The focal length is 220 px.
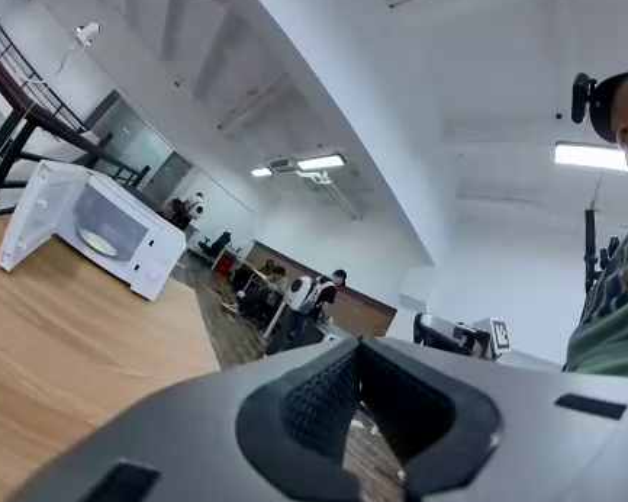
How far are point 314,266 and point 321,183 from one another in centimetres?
159.9

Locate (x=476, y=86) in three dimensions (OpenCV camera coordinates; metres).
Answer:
(1.474, -1.543, 1.365)

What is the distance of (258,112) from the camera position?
399.5cm

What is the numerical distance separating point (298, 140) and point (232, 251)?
3436 mm

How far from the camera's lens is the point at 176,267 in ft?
12.906

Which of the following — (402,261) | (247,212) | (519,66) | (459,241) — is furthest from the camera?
(247,212)

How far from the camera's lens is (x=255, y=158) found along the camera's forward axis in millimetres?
5846

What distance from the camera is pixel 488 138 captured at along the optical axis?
160.6 cm

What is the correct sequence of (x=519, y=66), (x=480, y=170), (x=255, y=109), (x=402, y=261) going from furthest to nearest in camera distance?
(x=255, y=109)
(x=402, y=261)
(x=480, y=170)
(x=519, y=66)

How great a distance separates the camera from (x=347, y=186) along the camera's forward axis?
411.3cm

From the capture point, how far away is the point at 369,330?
3104 millimetres

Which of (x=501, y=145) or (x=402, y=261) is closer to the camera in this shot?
(x=501, y=145)

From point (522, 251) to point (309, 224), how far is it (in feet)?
13.582

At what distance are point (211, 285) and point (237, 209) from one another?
240.2cm

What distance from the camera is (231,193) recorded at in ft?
19.319

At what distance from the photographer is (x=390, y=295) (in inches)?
120.30

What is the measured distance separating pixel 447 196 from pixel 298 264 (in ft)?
10.490

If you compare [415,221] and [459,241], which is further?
[459,241]

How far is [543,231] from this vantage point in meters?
1.829

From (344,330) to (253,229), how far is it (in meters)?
4.130

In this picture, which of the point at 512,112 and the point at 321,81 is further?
the point at 512,112

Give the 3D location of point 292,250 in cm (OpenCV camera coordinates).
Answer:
(-49.2, -1.3, 501.0)

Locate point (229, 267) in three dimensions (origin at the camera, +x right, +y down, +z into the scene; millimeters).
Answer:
(-2289, 471, 5990)
